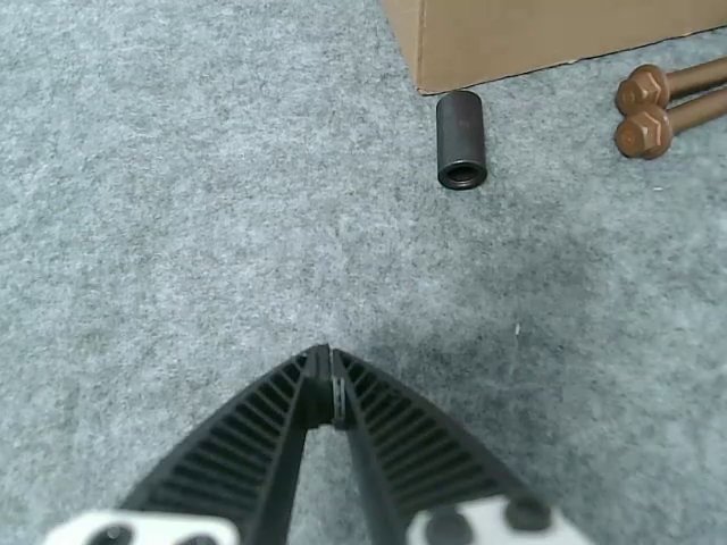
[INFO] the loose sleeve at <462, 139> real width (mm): 18
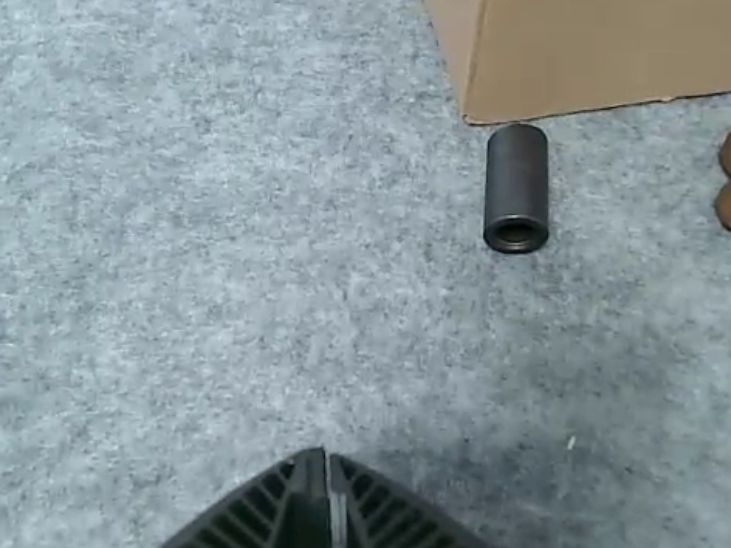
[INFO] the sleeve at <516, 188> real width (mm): 18
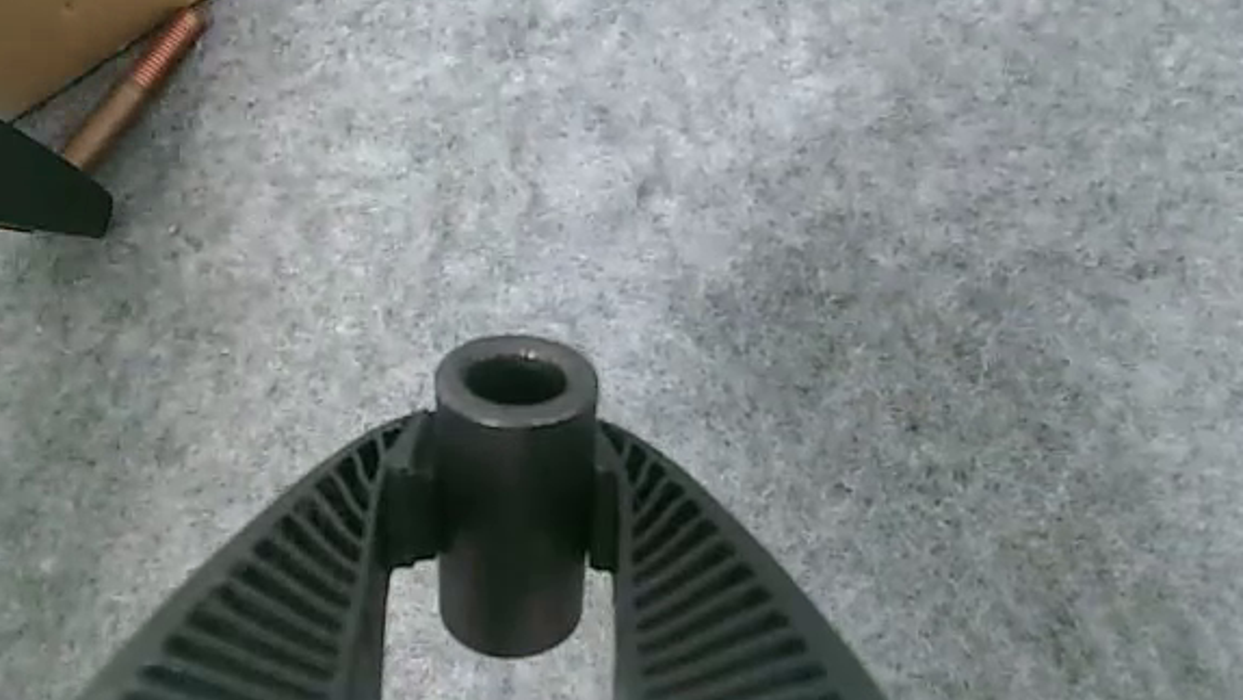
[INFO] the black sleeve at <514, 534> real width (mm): 26
